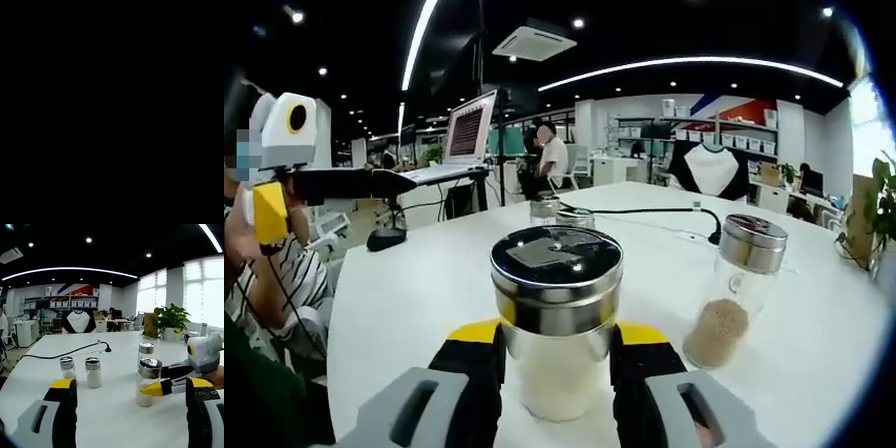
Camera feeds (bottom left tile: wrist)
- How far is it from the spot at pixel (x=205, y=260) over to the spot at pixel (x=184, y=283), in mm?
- 962mm.
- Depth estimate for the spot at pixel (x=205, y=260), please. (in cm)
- 120.3cm.
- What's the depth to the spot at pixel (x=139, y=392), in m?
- 0.202m.
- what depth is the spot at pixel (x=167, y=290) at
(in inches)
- 100.1in.
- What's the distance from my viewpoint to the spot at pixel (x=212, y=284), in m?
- 1.236m.
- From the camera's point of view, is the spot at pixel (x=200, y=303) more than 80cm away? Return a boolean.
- True
